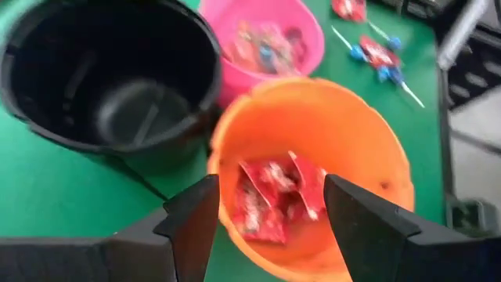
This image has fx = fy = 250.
distance from camera to the orange bucket at x=303, y=116?
27.7 centimetres
Which way must you shift to be aligned with the orange bucket at x=303, y=116: left or right?
right
